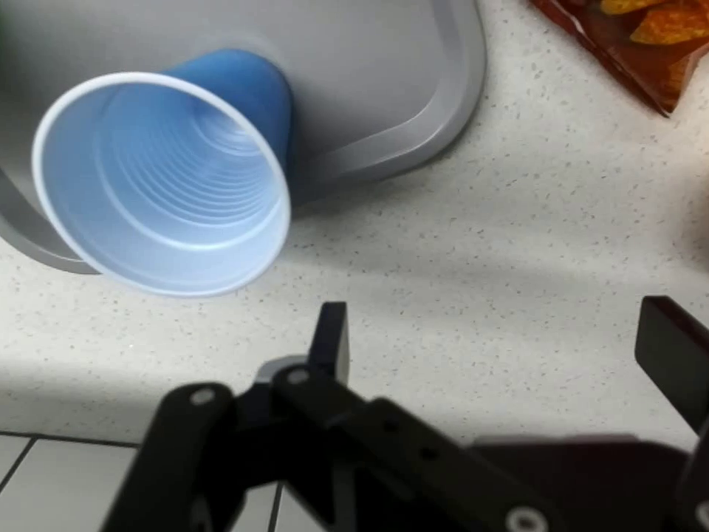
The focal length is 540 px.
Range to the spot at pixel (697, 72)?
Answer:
The camera is 0.283 m from the spot at pixel (697, 72).
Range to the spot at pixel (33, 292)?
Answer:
The camera is 0.386 m from the spot at pixel (33, 292).
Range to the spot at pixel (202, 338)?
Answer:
The camera is 0.400 m from the spot at pixel (202, 338).
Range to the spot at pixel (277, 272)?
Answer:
The camera is 0.367 m from the spot at pixel (277, 272).
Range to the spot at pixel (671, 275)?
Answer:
The camera is 0.353 m from the spot at pixel (671, 275).
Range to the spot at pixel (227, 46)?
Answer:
The camera is 0.289 m from the spot at pixel (227, 46).
